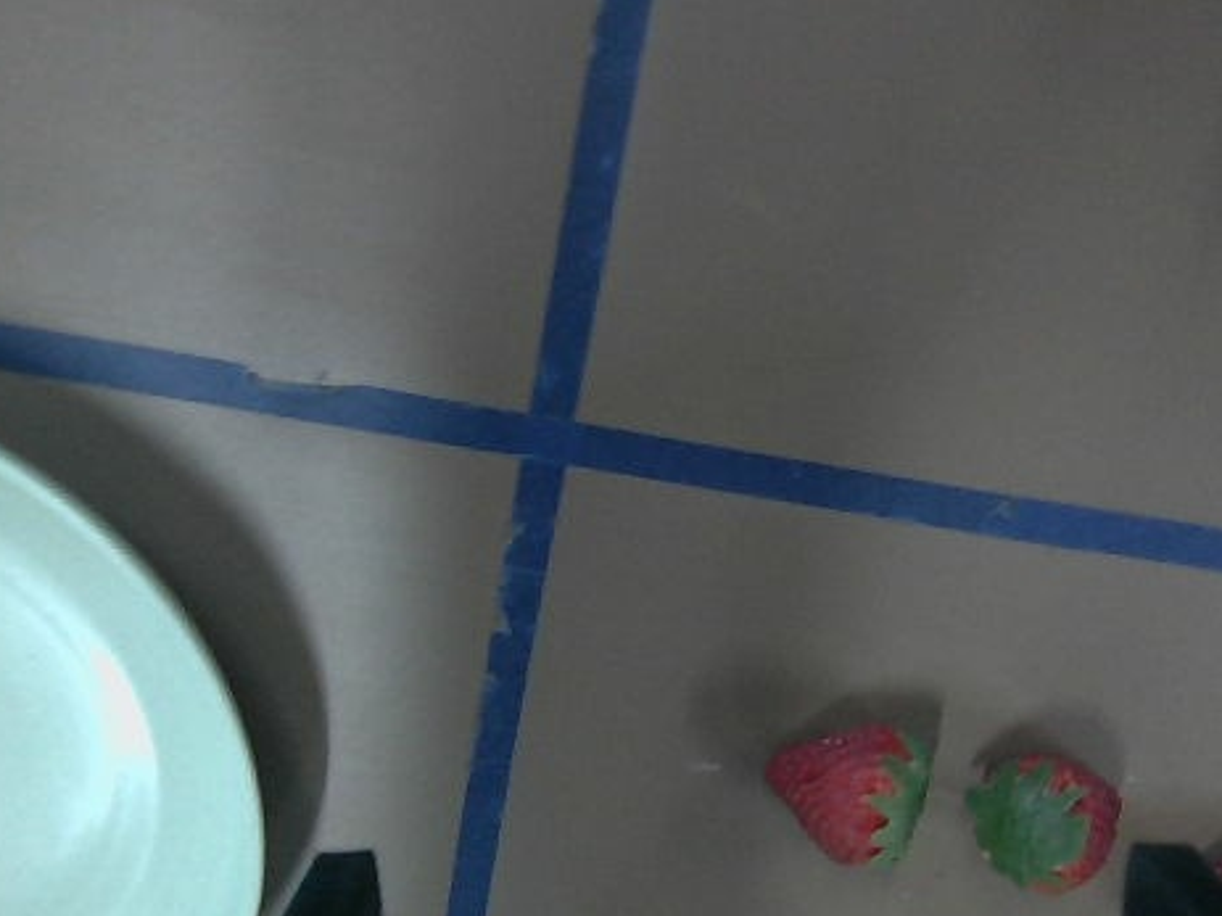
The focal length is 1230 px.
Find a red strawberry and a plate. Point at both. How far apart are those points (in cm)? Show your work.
Red strawberry: at (853, 785), depth: about 26.5 cm
Plate: at (32, 830), depth: about 28.7 cm
Gap across the image: about 18.8 cm
Depth gap = 28.7 - 26.5 = 2.2 cm
Total distance = sqrt(gap across the image^2 + depth gap^2) = sqrt(18.8^2 + 2.2^2) = 18.9 cm
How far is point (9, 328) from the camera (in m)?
0.247
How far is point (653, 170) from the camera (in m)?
0.238
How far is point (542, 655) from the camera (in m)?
0.279
